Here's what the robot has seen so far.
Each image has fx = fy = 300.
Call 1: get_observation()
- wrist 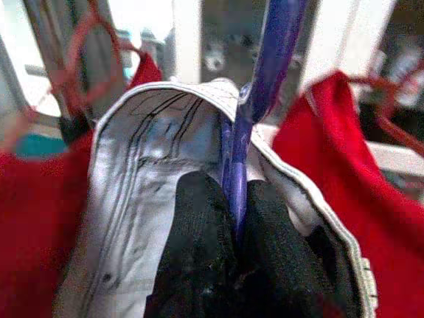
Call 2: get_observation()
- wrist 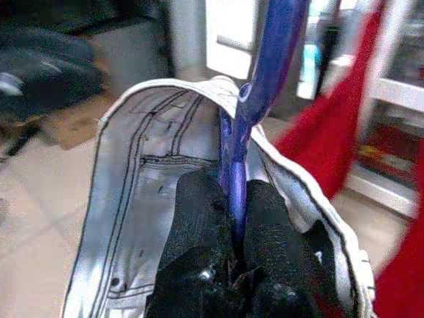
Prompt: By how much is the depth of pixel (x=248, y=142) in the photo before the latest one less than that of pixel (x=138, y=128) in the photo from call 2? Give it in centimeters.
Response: 5.6 cm.

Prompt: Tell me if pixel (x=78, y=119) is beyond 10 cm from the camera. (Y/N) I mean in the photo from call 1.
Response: Y.

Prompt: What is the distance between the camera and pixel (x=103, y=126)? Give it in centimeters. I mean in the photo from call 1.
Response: 12.7 cm.

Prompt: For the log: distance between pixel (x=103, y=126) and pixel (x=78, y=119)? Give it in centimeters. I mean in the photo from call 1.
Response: 18.5 cm.

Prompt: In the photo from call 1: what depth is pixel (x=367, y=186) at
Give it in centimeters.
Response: 22.7 cm.

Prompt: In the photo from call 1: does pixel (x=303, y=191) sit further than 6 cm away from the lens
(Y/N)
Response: Y.

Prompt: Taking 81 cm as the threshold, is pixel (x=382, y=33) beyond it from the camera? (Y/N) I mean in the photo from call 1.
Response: N.

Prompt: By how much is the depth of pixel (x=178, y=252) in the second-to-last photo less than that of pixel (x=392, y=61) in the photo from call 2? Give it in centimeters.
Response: 83.3 cm.

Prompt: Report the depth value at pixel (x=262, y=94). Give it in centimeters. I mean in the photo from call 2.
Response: 6.4 cm.

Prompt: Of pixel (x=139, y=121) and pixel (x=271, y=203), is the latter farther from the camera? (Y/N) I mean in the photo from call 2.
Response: N.

